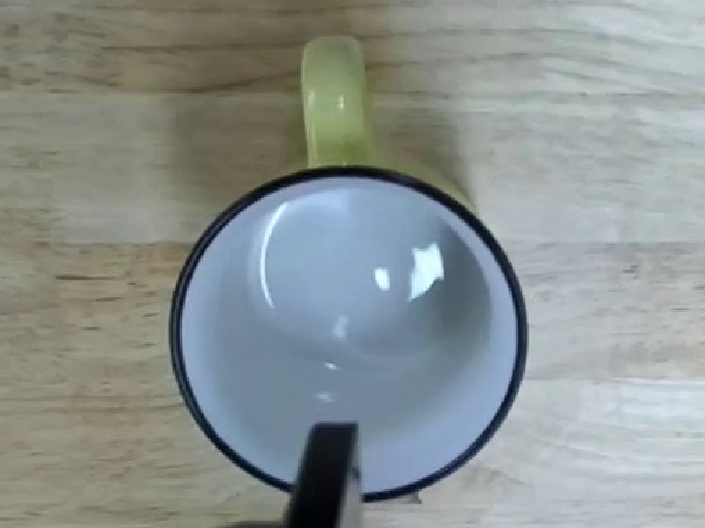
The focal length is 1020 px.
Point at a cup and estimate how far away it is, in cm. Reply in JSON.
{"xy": [347, 302], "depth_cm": 35.2}
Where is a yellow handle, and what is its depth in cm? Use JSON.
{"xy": [335, 81], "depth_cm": 26.8}
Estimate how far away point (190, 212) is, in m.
0.346
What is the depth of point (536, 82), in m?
0.337
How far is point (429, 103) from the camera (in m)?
0.338
